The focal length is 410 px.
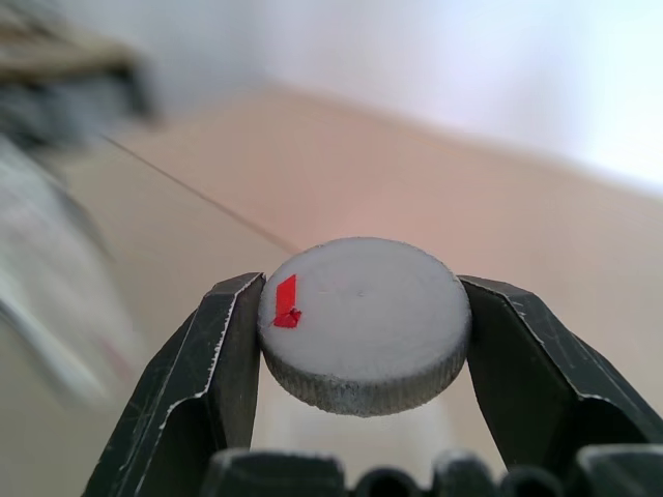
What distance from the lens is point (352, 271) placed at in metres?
0.098

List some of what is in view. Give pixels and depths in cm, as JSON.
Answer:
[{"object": "lid", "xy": [363, 321], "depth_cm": 8.5}]

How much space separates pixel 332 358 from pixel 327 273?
0.025 metres

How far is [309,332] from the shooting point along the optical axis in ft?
0.273

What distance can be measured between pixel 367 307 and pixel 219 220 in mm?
394

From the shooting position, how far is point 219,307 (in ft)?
0.246

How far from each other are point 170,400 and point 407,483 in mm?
35

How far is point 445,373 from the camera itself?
78 millimetres

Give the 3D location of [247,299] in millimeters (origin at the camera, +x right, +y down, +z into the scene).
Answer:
(-16, 11, 85)

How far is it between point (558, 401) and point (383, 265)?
0.157 feet

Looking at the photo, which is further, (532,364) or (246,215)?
(246,215)

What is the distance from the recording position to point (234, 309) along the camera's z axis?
0.076 m

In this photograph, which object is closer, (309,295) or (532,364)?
(532,364)

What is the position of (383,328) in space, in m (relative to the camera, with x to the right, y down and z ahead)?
(0.012, 0.016, 0.083)

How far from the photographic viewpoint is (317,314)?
8.8 centimetres

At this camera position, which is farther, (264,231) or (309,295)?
(264,231)

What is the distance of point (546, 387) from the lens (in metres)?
0.063

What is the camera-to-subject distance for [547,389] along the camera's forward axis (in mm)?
63
